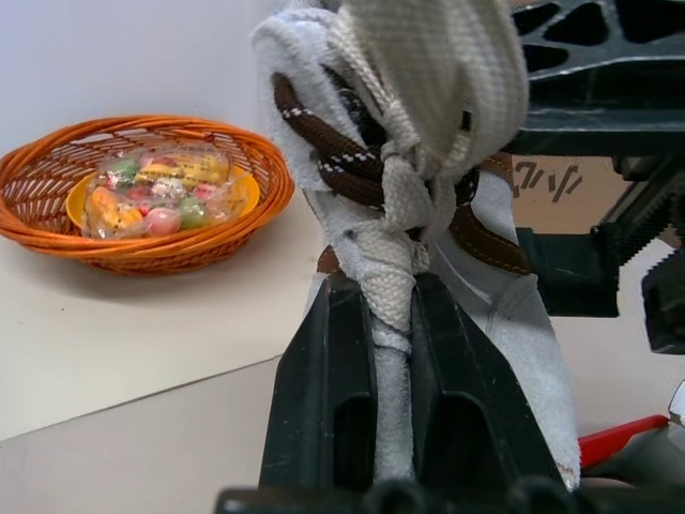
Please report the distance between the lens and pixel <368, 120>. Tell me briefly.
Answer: Pixel <368, 120> appears at a camera distance of 2.9 inches.
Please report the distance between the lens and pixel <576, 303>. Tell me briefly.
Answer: Pixel <576, 303> appears at a camera distance of 5.3 inches.
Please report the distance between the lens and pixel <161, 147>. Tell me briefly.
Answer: Pixel <161, 147> appears at a camera distance of 18.8 inches.
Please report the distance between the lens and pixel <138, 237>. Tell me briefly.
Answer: Pixel <138, 237> appears at a camera distance of 14.3 inches.
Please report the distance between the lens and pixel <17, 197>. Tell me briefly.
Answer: Pixel <17, 197> appears at a camera distance of 15.1 inches.
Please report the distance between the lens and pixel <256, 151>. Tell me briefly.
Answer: Pixel <256, 151> appears at a camera distance of 19.1 inches.
